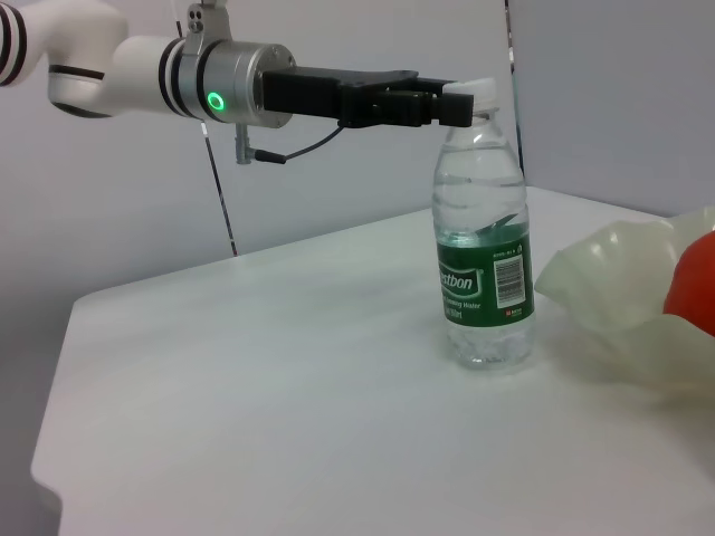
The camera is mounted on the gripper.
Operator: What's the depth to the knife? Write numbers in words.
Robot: No knife in view
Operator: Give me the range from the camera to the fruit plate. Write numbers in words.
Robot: Nineteen inches
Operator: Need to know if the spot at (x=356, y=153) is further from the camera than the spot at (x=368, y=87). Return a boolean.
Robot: True
